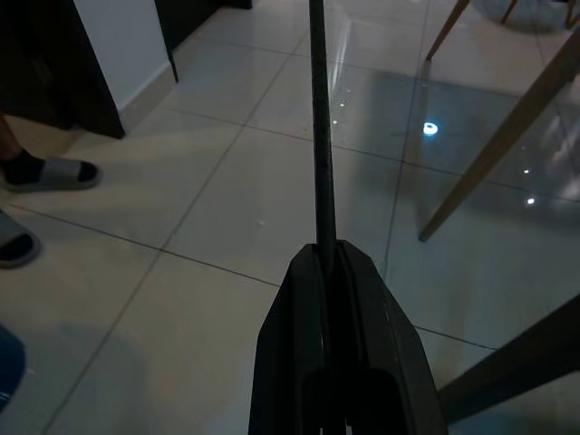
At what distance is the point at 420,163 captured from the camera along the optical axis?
1084 millimetres

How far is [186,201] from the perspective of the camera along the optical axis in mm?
970

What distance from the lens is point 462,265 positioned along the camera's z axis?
86.8cm

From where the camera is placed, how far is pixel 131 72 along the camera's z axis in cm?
109.4

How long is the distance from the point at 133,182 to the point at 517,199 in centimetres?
105.4

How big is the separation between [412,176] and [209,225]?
1.915ft

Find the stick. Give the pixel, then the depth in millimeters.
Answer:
(317, 117), 109 millimeters

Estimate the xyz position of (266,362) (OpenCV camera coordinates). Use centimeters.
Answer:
(-0.4, 2.9, 7.0)

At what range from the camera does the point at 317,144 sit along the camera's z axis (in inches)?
4.21

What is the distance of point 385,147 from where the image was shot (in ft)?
3.690

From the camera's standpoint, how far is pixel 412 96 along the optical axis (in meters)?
1.304

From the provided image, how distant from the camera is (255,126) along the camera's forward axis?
1.169 meters

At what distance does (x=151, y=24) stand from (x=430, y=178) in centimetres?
95.3

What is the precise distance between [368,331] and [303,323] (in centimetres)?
1.3

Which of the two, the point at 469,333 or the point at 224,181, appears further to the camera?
the point at 224,181

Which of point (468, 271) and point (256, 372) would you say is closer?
point (256, 372)

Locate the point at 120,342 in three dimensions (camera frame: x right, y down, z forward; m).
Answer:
(-0.343, 0.265, 0.746)
